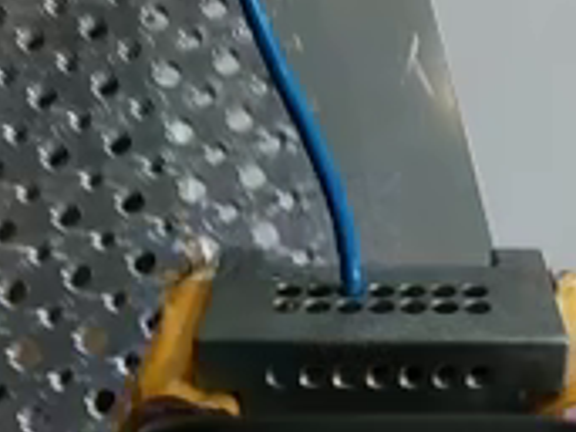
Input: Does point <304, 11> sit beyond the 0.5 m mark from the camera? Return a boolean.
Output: false
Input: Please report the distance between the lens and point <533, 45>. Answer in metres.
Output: 0.344 m
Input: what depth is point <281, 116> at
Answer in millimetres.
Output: 333 mm
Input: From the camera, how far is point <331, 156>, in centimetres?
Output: 33.2 cm
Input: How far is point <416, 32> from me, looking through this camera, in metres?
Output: 0.340 m
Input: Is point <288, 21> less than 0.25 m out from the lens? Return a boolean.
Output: false
